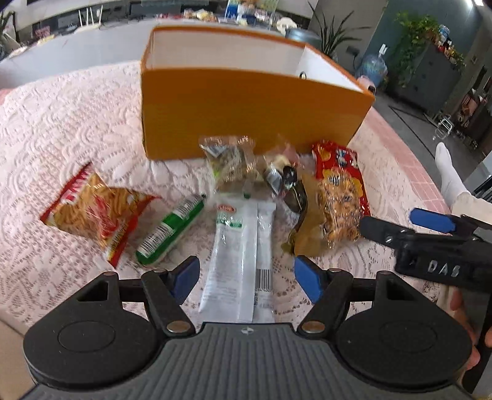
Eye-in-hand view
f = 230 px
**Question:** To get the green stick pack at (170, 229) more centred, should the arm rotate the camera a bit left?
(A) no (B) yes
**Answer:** B

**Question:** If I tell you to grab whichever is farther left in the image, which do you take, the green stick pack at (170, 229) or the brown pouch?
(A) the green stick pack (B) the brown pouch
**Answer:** A

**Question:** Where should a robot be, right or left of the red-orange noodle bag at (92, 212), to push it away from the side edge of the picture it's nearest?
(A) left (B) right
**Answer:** A

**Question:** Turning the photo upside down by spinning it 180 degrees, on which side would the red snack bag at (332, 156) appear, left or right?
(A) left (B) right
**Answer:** A

